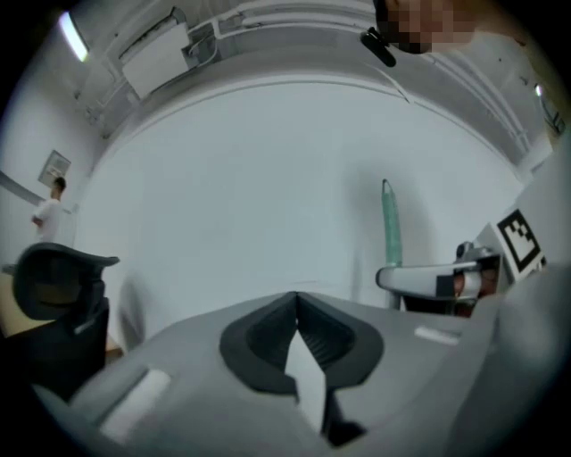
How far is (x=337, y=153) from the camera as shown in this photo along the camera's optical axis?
0.341 meters

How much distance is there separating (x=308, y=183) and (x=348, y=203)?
10.6 centimetres

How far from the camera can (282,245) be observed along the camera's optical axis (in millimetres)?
272

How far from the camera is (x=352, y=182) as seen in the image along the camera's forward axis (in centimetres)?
30.7

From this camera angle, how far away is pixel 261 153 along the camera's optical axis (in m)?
0.357

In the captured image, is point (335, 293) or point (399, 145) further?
point (399, 145)

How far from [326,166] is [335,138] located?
128 millimetres

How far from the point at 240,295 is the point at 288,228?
17.3cm

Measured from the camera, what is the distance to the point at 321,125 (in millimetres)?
387

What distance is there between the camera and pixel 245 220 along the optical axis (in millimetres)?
296

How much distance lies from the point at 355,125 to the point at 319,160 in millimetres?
240

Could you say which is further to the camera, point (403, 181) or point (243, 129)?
point (243, 129)

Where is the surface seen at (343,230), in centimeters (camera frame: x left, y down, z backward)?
(-10.8, 0.8, -27.2)

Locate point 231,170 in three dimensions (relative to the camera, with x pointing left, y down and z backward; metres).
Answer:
(0.170, -0.158, -0.346)

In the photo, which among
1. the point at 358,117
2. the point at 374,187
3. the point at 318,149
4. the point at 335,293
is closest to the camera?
the point at 335,293

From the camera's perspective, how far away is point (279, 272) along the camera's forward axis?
256 mm

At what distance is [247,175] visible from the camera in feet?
1.100

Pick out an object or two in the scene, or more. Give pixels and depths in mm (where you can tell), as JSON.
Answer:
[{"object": "person", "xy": [48, 209]}, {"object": "broom handle", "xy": [392, 228], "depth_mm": 147}]
